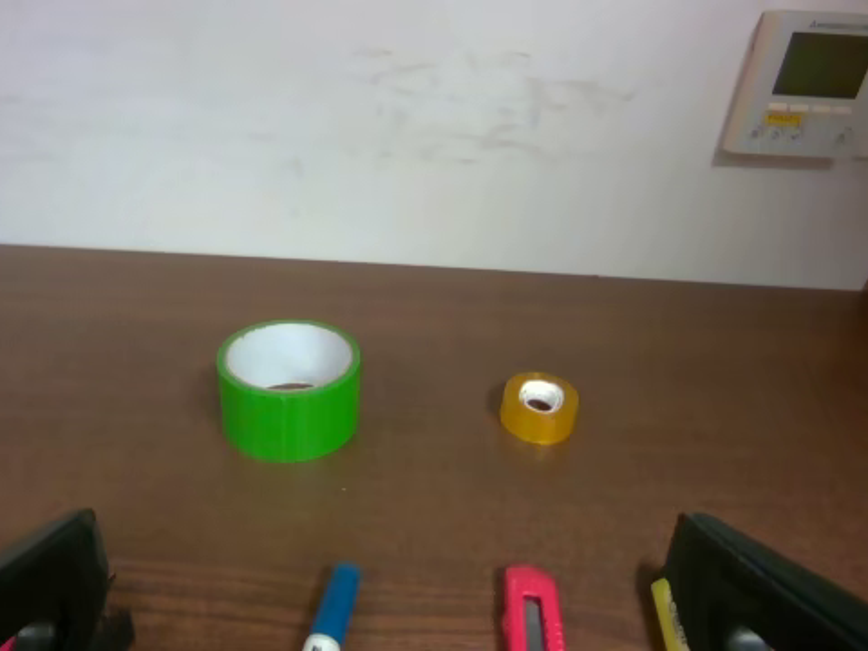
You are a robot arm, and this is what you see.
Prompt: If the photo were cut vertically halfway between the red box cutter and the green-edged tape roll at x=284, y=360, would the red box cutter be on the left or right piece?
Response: Right

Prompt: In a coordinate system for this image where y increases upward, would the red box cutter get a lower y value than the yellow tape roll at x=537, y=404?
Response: Yes

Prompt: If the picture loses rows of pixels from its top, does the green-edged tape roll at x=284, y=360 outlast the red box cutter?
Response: No

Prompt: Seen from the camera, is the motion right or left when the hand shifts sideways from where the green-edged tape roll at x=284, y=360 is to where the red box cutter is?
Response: Right

